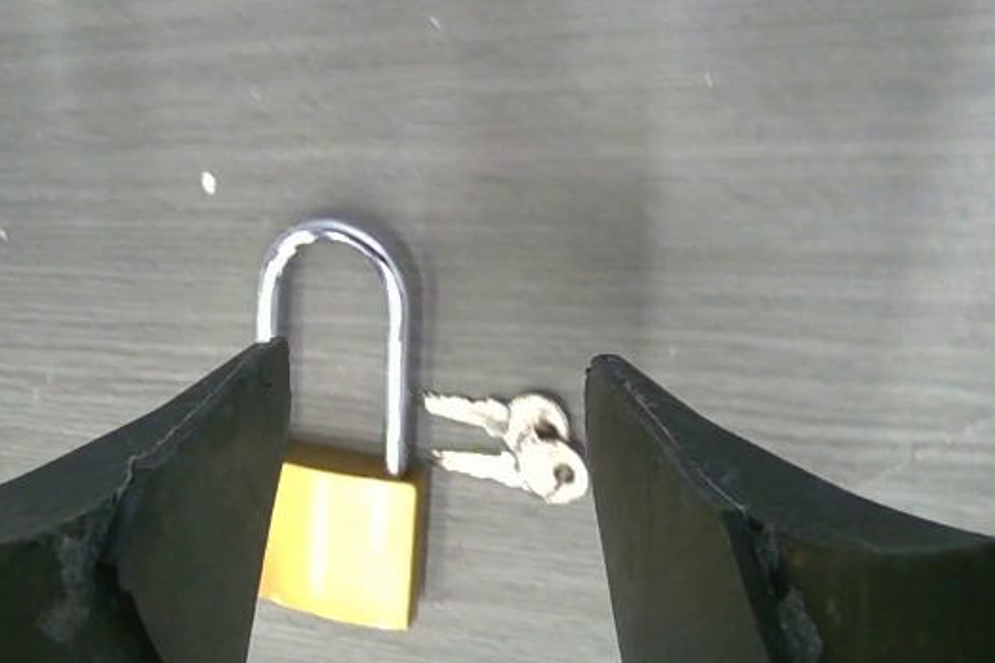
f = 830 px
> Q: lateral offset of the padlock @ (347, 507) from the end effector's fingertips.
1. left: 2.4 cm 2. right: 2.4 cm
1. left: 2.4 cm
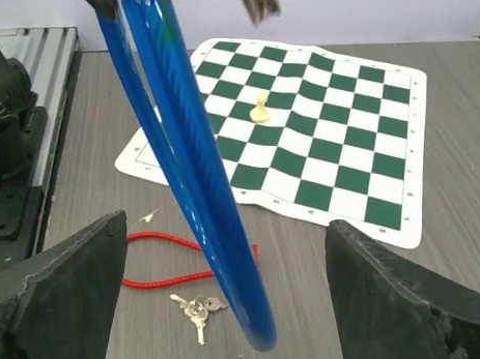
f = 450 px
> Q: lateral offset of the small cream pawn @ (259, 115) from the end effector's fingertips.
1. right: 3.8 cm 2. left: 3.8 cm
1. right: 3.8 cm
